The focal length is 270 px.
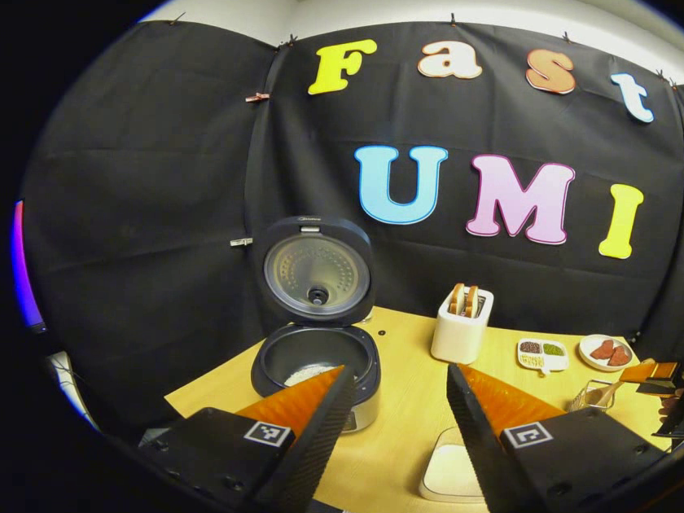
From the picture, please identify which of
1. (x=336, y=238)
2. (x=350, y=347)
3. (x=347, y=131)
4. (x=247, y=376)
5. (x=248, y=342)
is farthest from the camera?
(x=248, y=342)

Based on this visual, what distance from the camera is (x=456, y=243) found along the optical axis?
2.691 ft

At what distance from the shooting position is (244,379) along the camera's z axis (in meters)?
0.552

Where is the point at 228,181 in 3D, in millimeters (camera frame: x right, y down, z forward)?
(-506, -351, 1007)

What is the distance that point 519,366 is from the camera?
521mm

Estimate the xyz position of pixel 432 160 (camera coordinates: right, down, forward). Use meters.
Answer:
(0.293, -0.369, 0.783)

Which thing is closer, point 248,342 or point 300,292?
point 300,292

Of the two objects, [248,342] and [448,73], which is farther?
[248,342]

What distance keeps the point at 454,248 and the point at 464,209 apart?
15.8cm

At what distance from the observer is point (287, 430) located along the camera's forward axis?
0.251 feet

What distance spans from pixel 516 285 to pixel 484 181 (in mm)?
426

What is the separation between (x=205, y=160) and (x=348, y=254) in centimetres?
83.3

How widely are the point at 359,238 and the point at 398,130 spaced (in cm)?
61.6

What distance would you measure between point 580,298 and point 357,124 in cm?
113.2

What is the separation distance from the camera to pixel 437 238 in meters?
0.847

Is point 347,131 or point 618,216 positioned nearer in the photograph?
point 618,216

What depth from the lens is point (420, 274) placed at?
3.000ft

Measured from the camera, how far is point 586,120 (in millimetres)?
450

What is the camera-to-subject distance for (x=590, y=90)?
1.257 ft

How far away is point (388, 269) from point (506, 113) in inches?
30.82

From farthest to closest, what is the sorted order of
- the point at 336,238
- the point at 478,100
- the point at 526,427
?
the point at 478,100, the point at 336,238, the point at 526,427

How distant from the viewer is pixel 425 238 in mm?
871

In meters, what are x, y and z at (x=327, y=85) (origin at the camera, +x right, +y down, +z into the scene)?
(-0.113, -0.817, 0.889)
